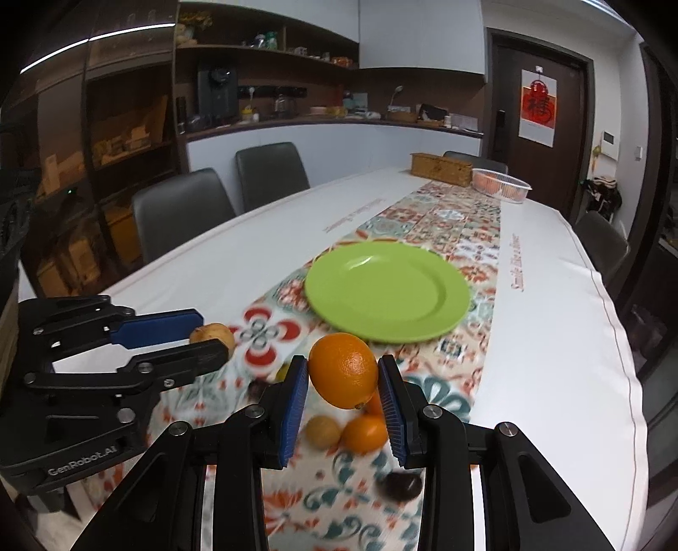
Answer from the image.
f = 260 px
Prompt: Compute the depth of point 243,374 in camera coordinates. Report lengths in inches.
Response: 9.5 in

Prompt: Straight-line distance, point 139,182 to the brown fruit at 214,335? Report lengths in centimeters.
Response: 140.8 cm

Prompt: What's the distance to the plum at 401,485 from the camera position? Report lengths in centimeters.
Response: 14.2 cm

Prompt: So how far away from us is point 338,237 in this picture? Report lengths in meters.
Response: 0.492 m

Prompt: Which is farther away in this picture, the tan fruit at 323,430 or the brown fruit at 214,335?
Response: The tan fruit

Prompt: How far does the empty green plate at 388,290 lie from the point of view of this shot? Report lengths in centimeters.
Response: 34.5 cm

